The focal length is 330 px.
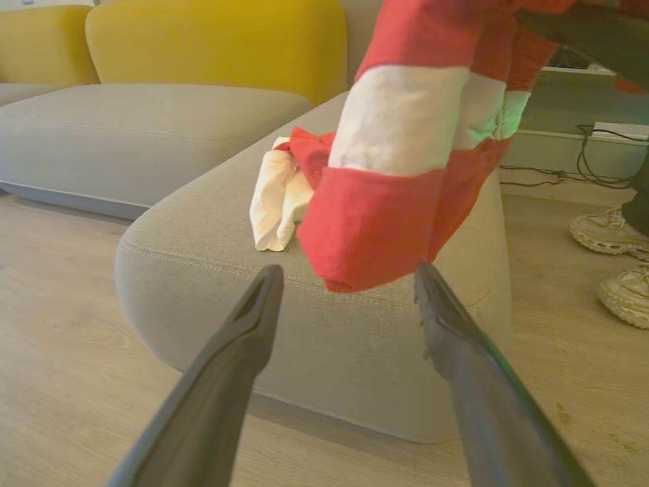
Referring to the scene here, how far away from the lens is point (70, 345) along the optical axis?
2.621 feet

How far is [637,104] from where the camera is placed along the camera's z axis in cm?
128.1

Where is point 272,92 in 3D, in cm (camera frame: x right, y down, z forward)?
(-19.6, -57.1, 126.2)

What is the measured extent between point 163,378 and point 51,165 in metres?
0.896

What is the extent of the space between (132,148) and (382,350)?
0.931 metres

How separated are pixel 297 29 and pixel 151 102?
589 millimetres

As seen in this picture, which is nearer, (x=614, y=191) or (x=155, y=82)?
(x=614, y=191)

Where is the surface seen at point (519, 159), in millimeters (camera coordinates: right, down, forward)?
(935, -406, 1499)

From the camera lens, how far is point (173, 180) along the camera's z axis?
38.37 inches

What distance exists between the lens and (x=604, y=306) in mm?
775

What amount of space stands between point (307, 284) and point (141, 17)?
161.5cm

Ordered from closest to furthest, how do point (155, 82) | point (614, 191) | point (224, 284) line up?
point (224, 284) → point (614, 191) → point (155, 82)

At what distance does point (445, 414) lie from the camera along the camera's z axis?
0.409 metres

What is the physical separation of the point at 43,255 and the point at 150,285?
859mm

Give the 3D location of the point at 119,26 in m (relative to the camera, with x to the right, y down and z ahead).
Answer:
(-0.899, -0.949, 1.478)

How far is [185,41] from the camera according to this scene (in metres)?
1.392

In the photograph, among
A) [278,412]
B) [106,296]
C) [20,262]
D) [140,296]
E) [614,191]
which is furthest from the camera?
[614,191]

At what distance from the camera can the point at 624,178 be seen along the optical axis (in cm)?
133.2

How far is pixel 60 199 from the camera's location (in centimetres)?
123.3

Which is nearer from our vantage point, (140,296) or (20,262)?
(140,296)

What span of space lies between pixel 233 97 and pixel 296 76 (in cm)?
25.2

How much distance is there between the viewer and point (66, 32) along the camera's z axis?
157.0 centimetres

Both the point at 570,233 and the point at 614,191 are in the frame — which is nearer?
the point at 570,233
